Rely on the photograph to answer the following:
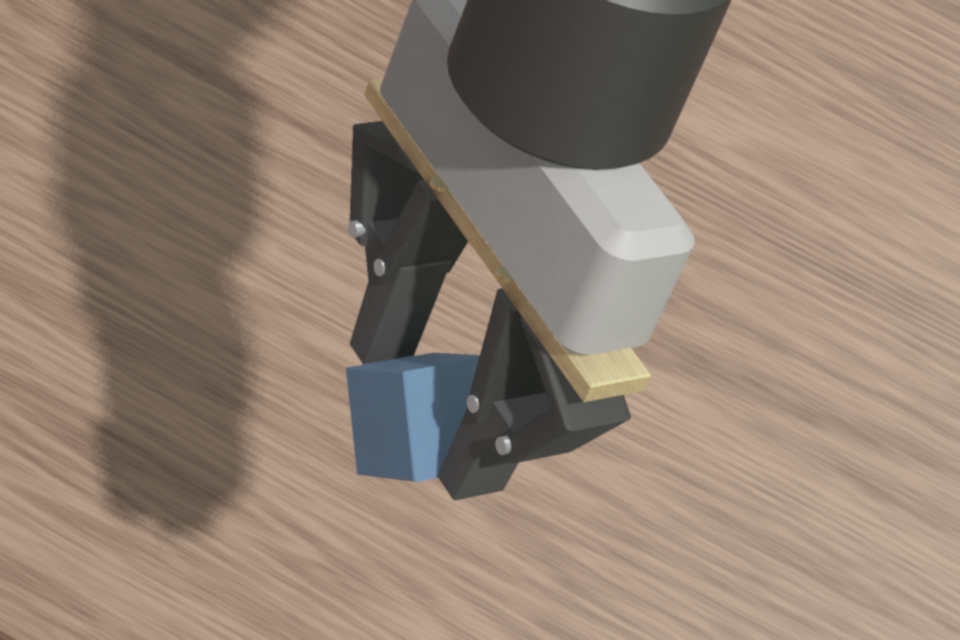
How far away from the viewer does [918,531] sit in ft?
3.377

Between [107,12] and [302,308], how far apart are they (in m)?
0.132

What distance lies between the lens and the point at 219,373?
104.3cm

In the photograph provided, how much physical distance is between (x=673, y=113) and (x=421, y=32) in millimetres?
75

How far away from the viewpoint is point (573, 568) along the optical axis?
1026 mm

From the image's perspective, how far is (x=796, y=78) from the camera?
1.071 m

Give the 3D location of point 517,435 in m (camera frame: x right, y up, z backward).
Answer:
(0.009, -0.029, -0.742)

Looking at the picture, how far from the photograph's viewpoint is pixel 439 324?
104.8cm

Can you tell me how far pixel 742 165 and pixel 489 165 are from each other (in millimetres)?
346

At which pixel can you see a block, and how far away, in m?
(408, 413), 0.775 m

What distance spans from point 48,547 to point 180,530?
0.046m

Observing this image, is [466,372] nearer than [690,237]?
No

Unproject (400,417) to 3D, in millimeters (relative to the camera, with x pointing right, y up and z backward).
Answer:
(-21, -25, -778)

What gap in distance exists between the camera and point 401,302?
2.593 ft

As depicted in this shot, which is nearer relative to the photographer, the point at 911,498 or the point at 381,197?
the point at 381,197

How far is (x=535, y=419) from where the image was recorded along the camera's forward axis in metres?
0.735

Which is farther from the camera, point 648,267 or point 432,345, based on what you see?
point 432,345

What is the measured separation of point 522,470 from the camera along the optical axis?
1035 mm
